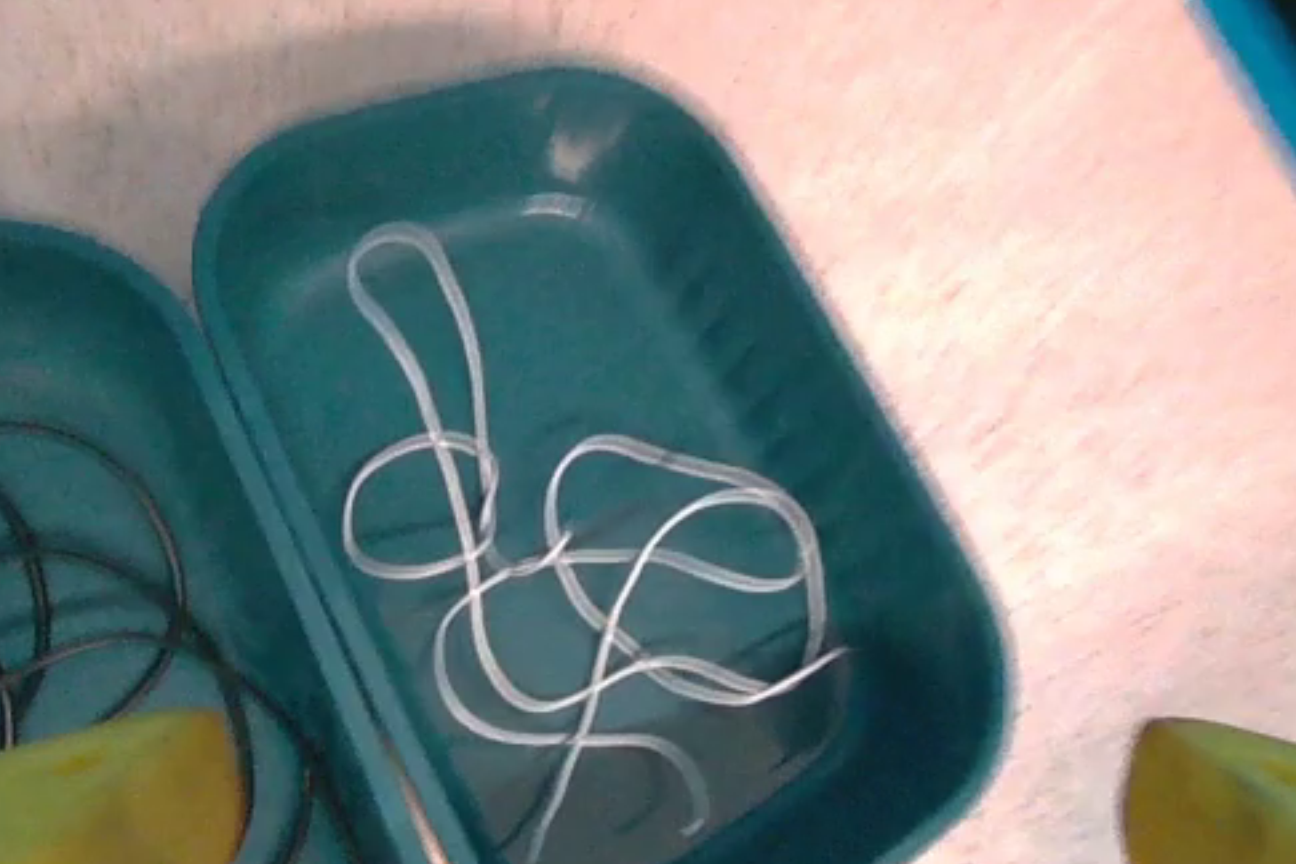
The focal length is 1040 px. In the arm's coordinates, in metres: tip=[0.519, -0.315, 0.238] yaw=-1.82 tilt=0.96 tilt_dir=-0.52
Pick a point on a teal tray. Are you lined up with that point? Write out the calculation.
Teal tray: at (646, 310)
Where the gripper would land if it went straight down: (422, 831)
Gap right in the image ≈ 0.068 m
Gap up in the image ≈ 0.172 m
Image right, in the arm's axes = (cos(yaw), sin(yaw)) = (cos(-1.82), sin(-1.82)) = (-0.247, -0.969)
Image up, in the arm's axes = (-sin(yaw), cos(yaw)) = (0.969, -0.247)
Move = gap right * image right + gap up * image up = 0.068 * (-0.247, -0.969) + 0.172 * (0.969, -0.247) = (0.150, -0.108) m
Target = tip + move = (0.519, -0.315) + (0.150, -0.108) = (0.669, -0.423) m
Distance to move = sqrt(0.150^2 + (-0.108)^2) = 0.185 m
Lined up (within 0.02 m)? 0.185 >= 0.02, so no
